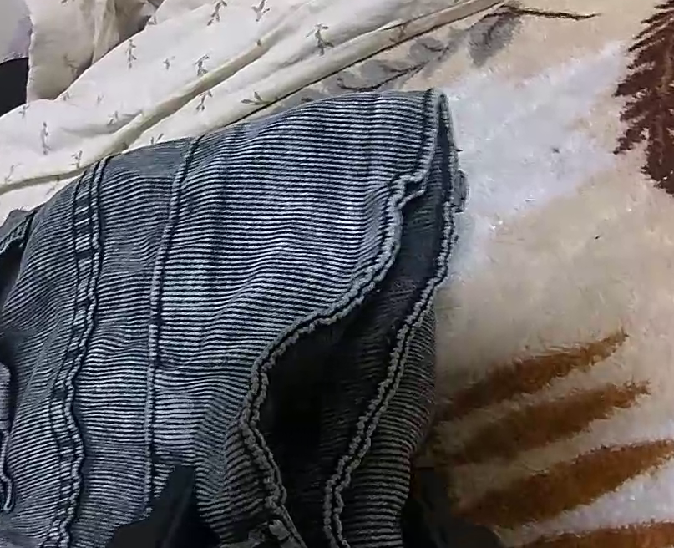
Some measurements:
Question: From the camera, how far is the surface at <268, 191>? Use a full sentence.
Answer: The distance from the camera to the surface at <268, 191> is 13.1 centimeters.

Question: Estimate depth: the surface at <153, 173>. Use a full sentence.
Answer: The depth of the surface at <153, 173> is 14.5 centimeters.

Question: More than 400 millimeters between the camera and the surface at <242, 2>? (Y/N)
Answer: N

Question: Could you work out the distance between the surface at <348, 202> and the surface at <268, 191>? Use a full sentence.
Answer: The Euclidean distance from the surface at <348, 202> to the surface at <268, 191> measures 2.2 centimeters.

